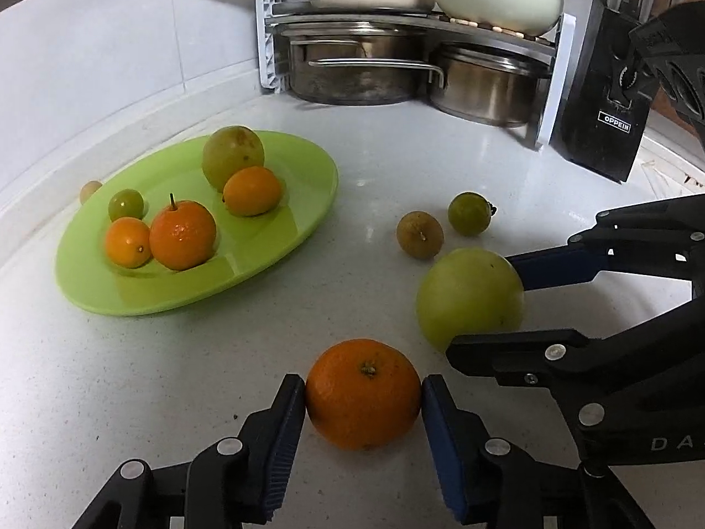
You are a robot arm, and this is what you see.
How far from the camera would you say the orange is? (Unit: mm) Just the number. 104
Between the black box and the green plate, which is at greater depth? black box
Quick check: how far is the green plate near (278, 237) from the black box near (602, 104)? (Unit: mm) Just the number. 365
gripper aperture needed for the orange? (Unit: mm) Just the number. 39
